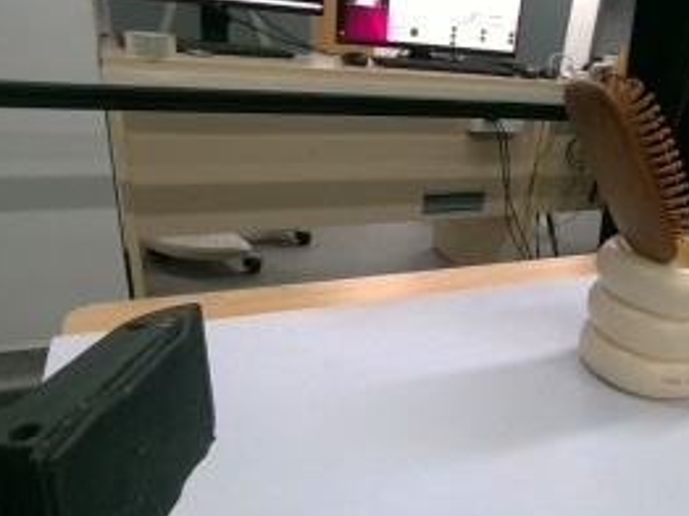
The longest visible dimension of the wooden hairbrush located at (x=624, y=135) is twelve centimetres.
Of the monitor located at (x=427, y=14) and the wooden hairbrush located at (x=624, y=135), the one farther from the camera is the monitor.
